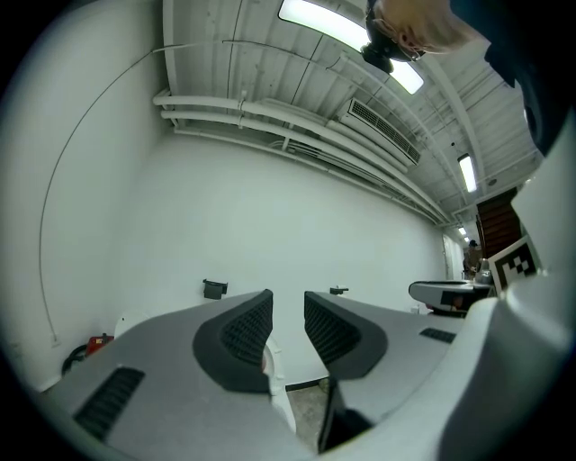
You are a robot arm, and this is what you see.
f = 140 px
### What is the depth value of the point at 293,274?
117 cm.

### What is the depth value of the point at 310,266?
124 cm.

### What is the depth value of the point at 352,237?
152 cm.

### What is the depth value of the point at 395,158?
138 cm.

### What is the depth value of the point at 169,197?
99 cm.

